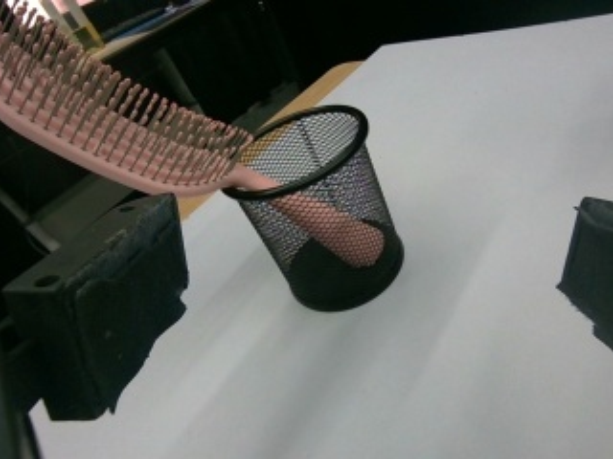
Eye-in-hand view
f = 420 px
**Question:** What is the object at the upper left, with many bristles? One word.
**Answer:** Hairbrush

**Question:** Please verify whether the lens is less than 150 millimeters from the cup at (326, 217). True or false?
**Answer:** False.

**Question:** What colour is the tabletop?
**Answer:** The tabletop is white.

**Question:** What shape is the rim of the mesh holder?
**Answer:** Round, like a ring

